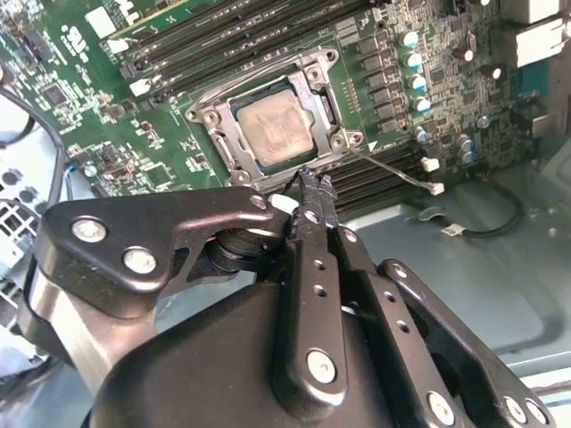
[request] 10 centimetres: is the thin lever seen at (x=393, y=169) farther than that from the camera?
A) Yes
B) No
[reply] A)
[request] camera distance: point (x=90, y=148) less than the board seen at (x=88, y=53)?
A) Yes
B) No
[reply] B)
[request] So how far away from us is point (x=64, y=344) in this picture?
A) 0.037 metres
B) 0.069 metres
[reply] B)
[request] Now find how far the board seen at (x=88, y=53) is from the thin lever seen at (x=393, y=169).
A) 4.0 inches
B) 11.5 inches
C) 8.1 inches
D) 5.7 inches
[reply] C)
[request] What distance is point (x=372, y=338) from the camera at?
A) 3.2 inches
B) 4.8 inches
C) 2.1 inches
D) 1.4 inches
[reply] A)
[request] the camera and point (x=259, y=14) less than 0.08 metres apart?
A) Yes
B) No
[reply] B)
